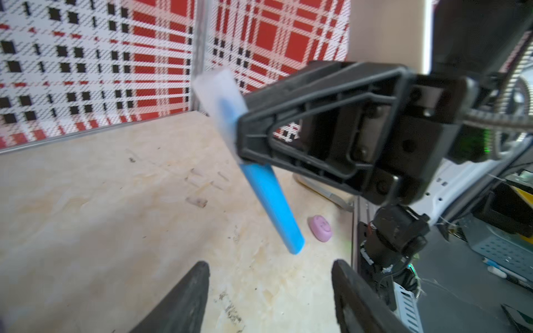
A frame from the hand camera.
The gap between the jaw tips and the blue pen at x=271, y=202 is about 33 millimeters.
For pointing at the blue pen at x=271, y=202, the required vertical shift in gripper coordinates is up.
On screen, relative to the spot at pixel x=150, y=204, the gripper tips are lower.
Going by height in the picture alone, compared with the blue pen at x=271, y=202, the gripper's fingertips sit lower.
